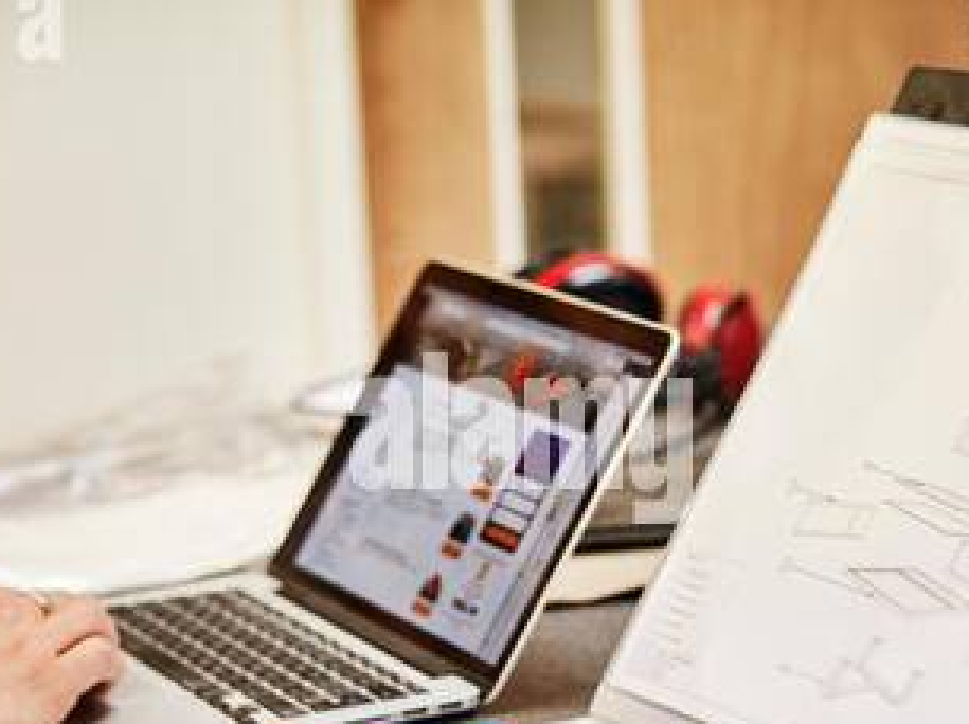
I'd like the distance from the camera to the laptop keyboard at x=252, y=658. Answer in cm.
137.5 centimetres.
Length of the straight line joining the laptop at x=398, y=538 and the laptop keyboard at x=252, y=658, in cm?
10.4 centimetres.
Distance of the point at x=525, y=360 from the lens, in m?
1.401 metres.
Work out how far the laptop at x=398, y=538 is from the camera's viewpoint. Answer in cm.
141.6 centimetres.
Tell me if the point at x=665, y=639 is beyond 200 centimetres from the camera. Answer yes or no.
No.
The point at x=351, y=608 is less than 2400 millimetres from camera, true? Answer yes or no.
Yes.
